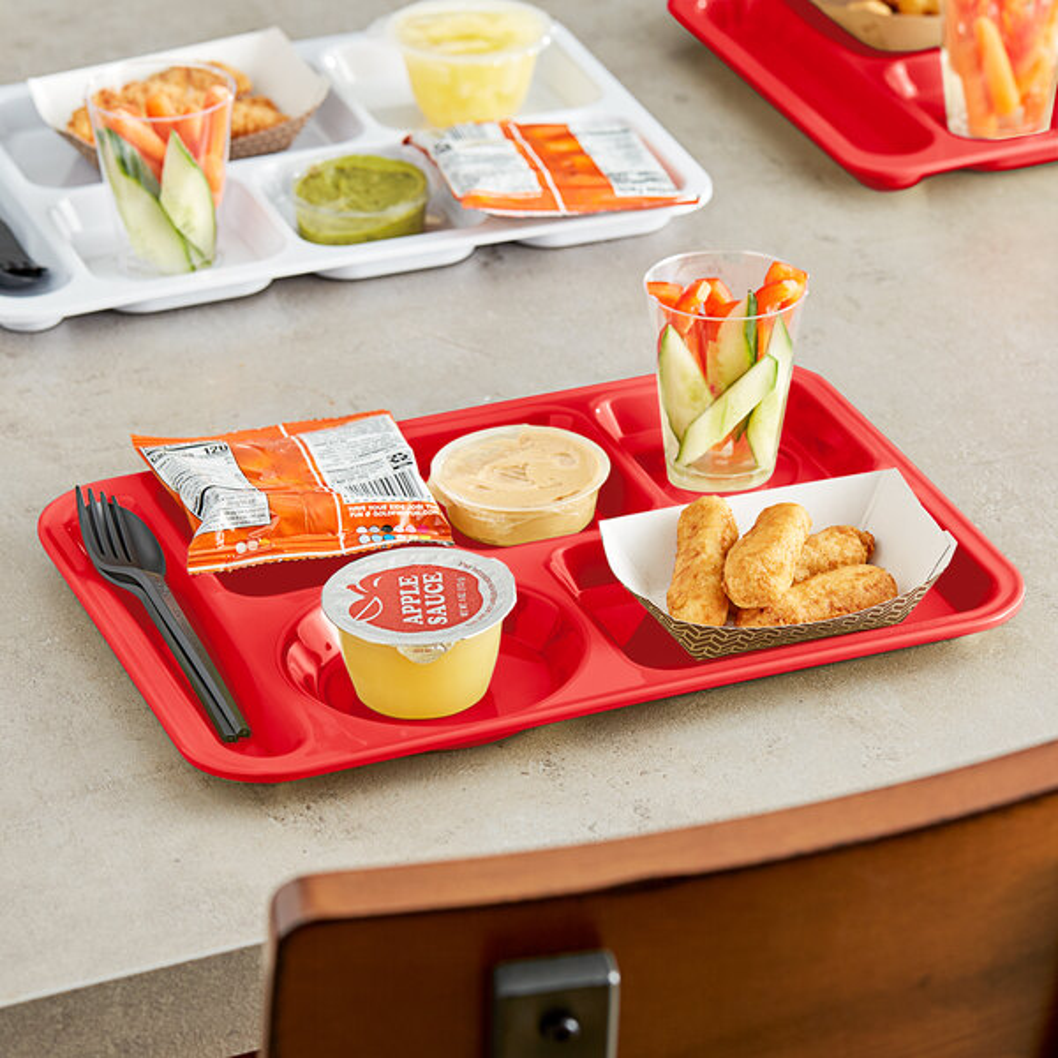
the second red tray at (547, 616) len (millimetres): 351
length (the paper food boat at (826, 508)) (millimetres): 142
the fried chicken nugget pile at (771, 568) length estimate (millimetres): 89
